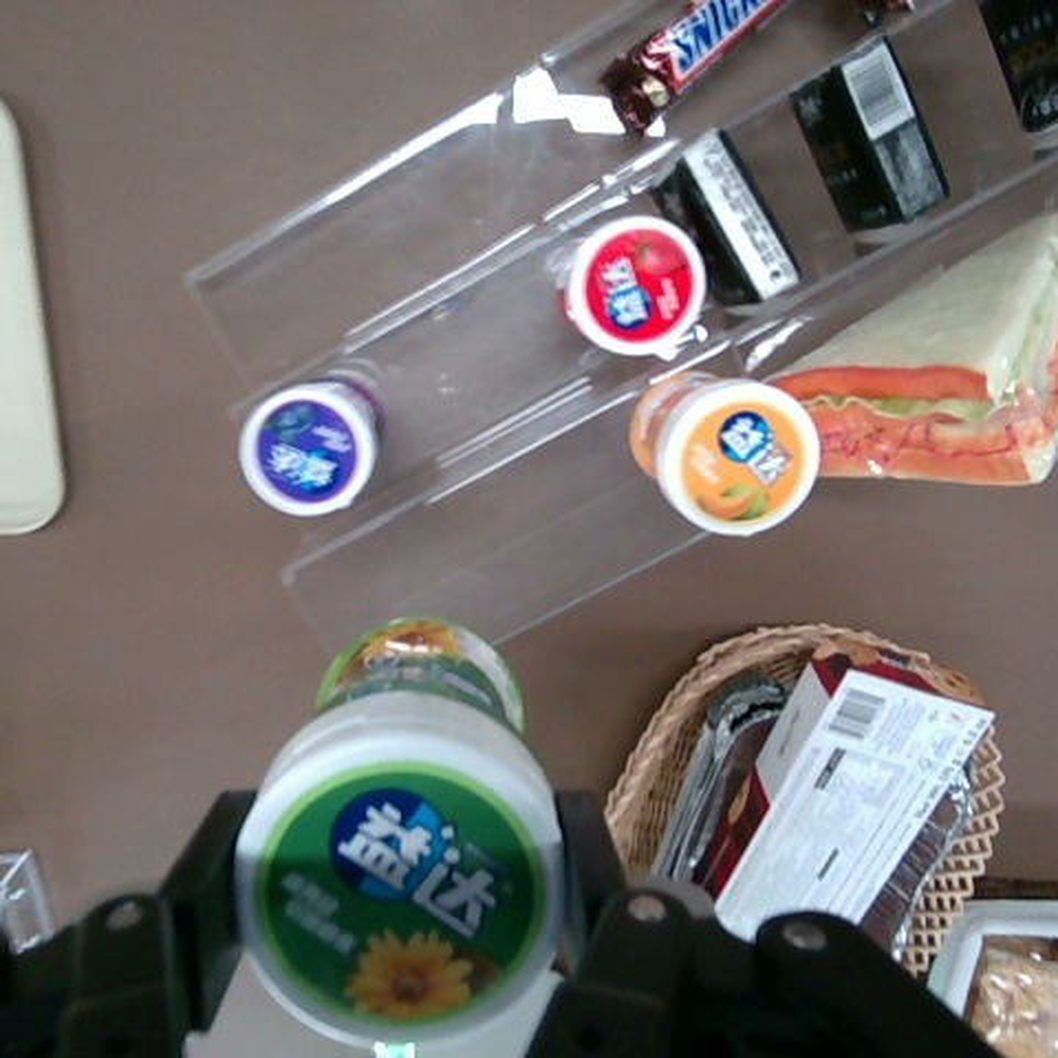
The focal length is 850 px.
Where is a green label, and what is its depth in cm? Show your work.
Location: (402, 887)
Edges: (286, 973), (517, 819)
Size in pixels = √((517 - 286)² + (973 - 819)²) = 278 px
Actual size ≈ 4.5 cm
Distance from the camera = focal length × actual size / size in pixels = 850 × 4.5 / 278 = 13.8 cm
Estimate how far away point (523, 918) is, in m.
0.135
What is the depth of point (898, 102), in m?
0.351
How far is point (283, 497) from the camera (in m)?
0.369
